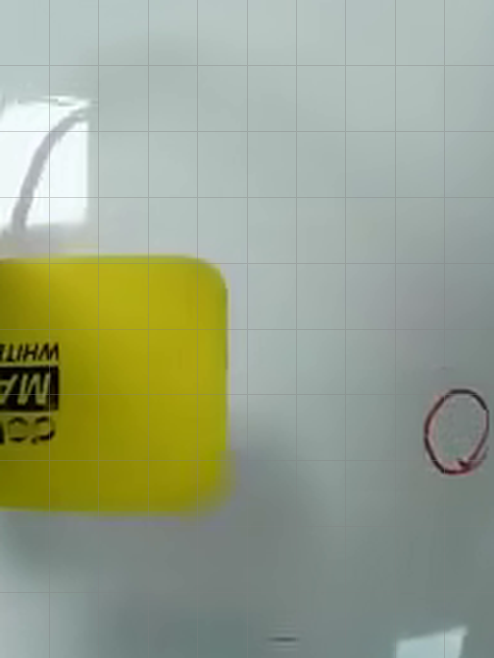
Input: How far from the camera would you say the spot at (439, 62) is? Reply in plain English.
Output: The camera is 9.2 inches from the spot at (439, 62).
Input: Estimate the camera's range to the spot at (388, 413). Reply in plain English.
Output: Roughly 8.1 inches from the viewpoint.
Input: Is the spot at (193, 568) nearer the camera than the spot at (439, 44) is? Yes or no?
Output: Yes.
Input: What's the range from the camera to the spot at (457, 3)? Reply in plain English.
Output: Maybe 9.5 inches.
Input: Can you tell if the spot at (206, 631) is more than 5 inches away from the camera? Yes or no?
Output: Yes.
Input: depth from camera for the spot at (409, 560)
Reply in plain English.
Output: Approximately 7.9 inches.
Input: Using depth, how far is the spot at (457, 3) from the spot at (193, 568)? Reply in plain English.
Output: Straight line: 12.3 inches.
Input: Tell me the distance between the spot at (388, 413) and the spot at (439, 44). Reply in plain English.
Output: roughly 7.4 inches
